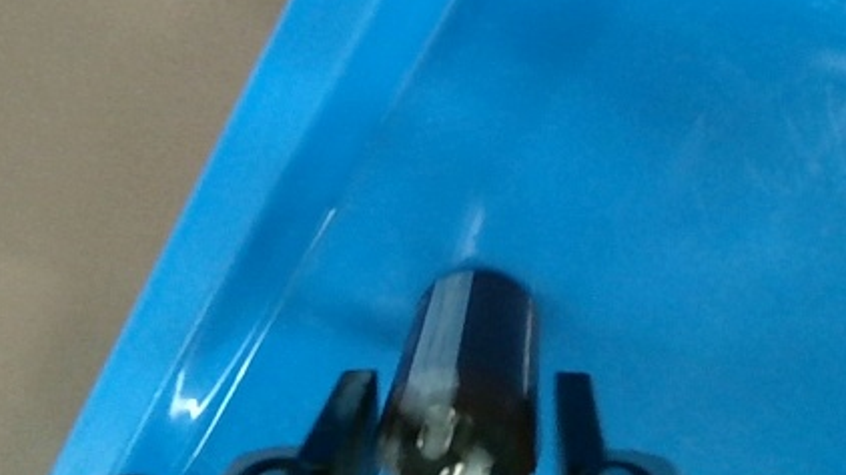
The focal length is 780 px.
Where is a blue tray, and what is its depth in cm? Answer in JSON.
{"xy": [766, 165], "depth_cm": 17.2}
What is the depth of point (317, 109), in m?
0.147
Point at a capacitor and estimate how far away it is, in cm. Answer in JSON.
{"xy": [462, 385], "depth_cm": 14.4}
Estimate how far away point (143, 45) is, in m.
0.172
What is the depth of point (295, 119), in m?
0.147
